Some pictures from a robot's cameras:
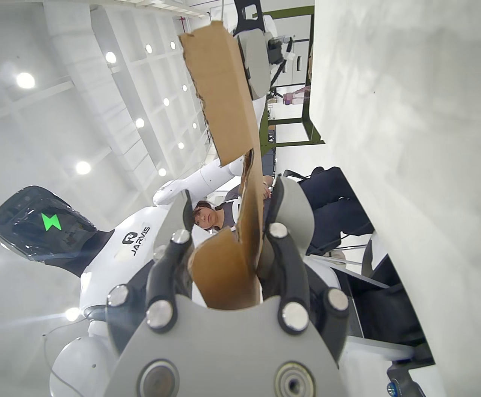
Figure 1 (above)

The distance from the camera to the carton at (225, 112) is 9.3 cm.
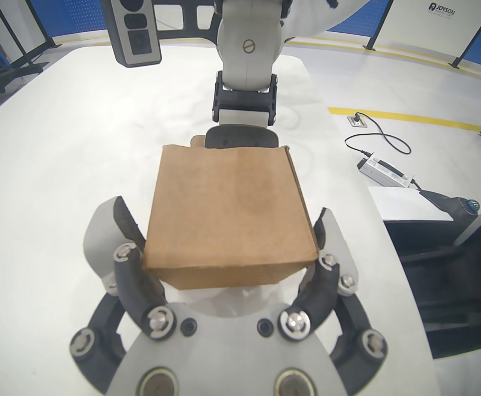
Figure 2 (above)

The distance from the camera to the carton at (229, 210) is 9.7 cm.
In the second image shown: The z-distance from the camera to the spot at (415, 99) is 154.2 cm.
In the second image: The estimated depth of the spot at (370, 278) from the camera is 15.7 cm.
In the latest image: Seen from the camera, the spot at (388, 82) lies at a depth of 169.1 cm.
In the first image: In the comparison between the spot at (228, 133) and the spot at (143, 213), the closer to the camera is the spot at (228, 133).
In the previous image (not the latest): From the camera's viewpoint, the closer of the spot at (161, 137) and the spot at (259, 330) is the spot at (259, 330).
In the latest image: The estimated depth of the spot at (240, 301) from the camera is 14.3 cm.
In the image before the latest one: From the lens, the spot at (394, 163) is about 21.2 cm away.
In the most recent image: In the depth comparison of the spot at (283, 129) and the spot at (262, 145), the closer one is the spot at (262, 145).
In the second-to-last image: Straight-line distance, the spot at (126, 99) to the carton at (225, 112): 611.2 cm.
